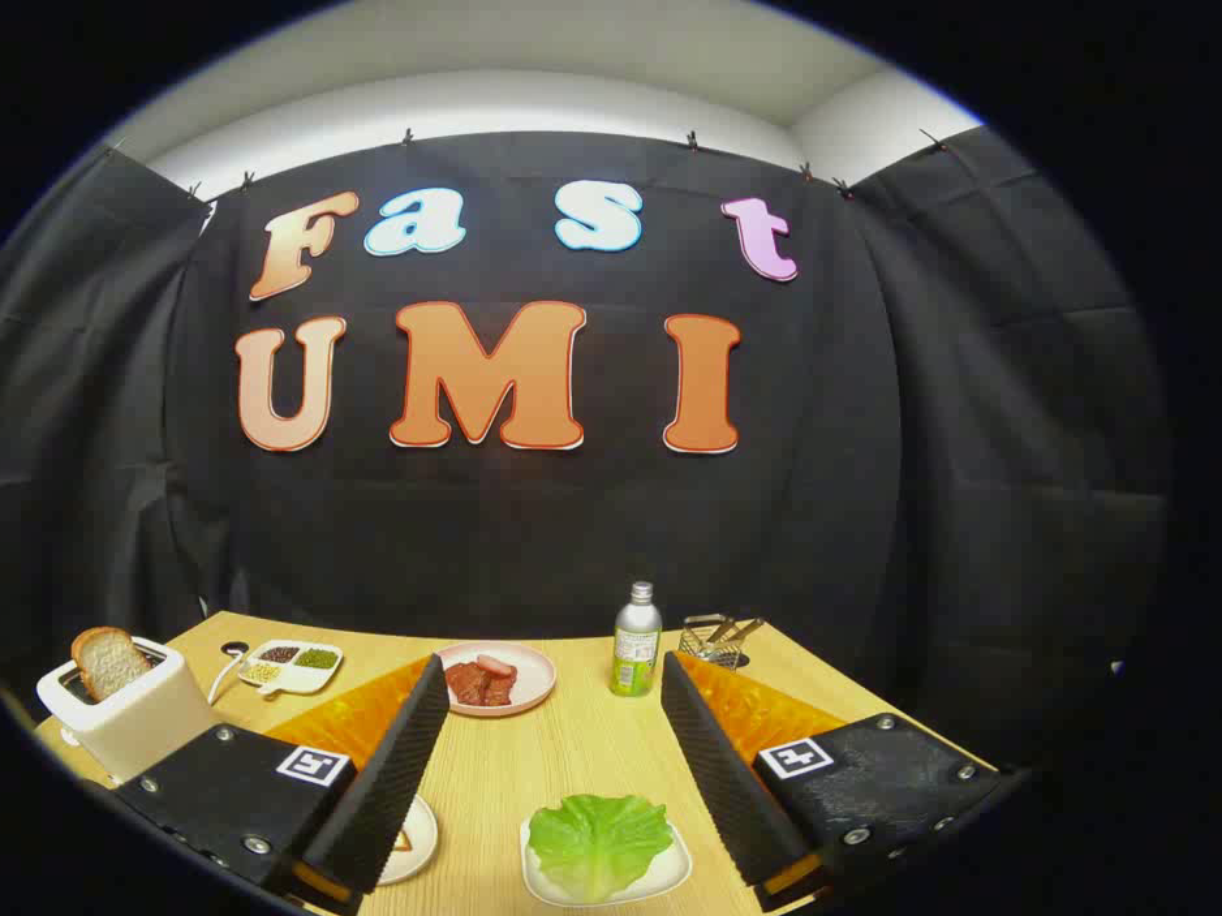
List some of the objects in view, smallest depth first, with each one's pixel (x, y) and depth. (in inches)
- white divided tray: [289, 678]; 18.9 in
- green labeled bottle: [639, 623]; 20.0 in
- metal wire basket: [717, 639]; 20.4 in
- red meat slice: [468, 683]; 20.6 in
- white round plate: [536, 678]; 22.9 in
- blue letter: [425, 220]; 28.9 in
- blue letter: [602, 216]; 29.1 in
- orange letter: [310, 228]; 29.1 in
- orange letter: [533, 358]; 30.0 in
- orange letter: [255, 351]; 30.5 in
- orange letter: [700, 425]; 31.1 in

